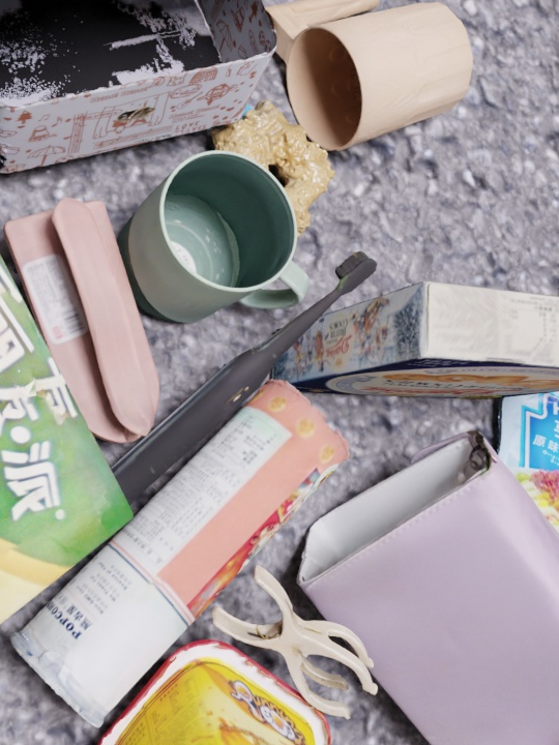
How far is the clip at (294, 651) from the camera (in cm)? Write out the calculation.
Edge pixels: (217, 606), (350, 716)
Physical size parallel to the image plane ~ 10.0 cm
Size in pixels = sqrt((350 - 217)**2 + (716 - 606)**2) = 173 px
Focal length ~ 950 px
Distance = focal length * physical size / size in pixels = 950 * 10.0 / 173 = 54.9 cm
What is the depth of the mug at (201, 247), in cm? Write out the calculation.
Edge pixels: (119, 234), (298, 234)
Physical size parallel to the image plane ~ 11.0 cm
Size in pixels = 298 - 119 = 179 px
Distance = focal length * physical size / size in pixels = 950 * 11.0 / 179 = 58.4 cm
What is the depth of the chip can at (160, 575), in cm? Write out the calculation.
Edge pixels: (50, 687), (322, 415)
Physical size parallel to the image plane ~ 22.5 cm
Size in pixels = sqrt((322 - 50)**2 + (687 - 415)**2) = 385 px
Distance = focal length * physical size / size in pixels = 950 * 22.5 / 385 = 55.5 cm
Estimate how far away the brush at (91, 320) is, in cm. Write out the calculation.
Edge pixels: (51, 209), (128, 442)
Physical size parallel to the image plane ~ 14.6 cm
Size in pixels = sqrt((128 - 51)**2 + (442 - 209)**2) = 245 px
Distance = focal length * physical size / size in pixels = 950 * 14.6 / 245 = 56.6 cm
